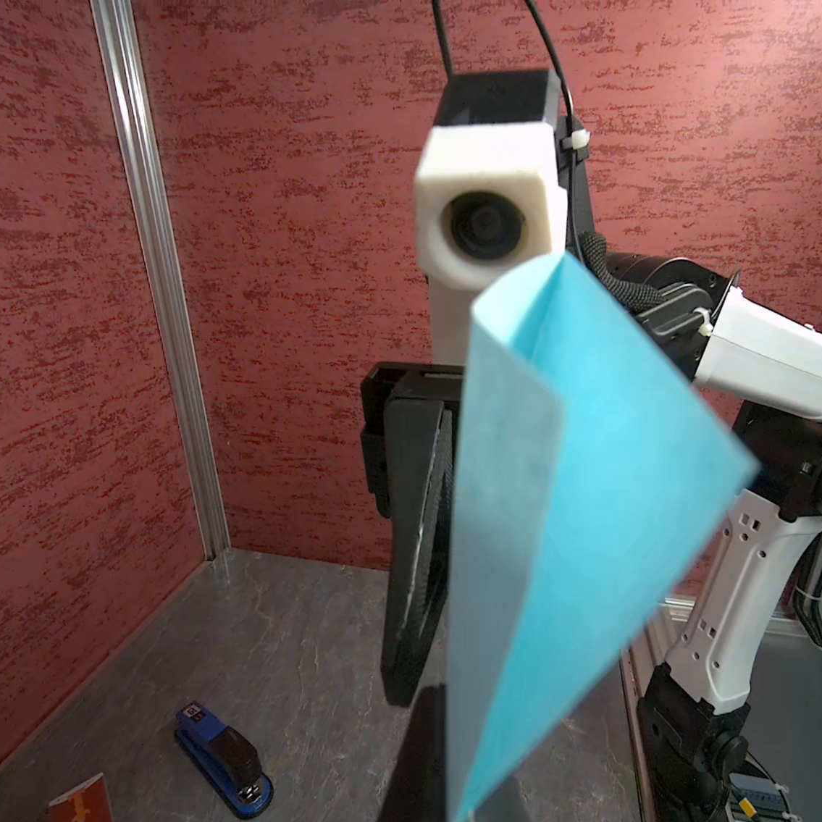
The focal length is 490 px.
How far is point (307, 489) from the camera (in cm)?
88.2
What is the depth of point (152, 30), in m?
0.67
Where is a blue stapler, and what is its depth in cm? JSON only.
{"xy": [217, 747], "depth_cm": 53.1}
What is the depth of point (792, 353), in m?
0.33
